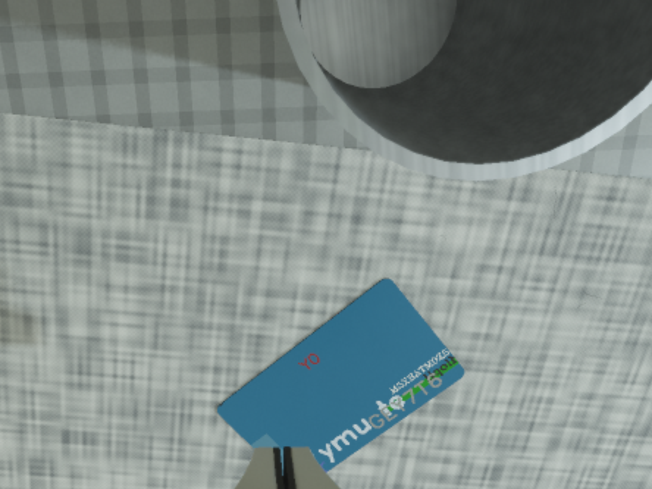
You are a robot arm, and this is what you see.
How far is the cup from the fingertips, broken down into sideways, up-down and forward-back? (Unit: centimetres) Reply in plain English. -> In gripper coordinates, the offset from the fingertips to the cup is 5.5 centimeters to the right, 11.1 centimeters up and 2.6 centimeters forward.
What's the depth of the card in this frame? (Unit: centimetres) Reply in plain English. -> The card lies at roughly 23.4 centimeters from the camera.
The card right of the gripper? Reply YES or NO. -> YES
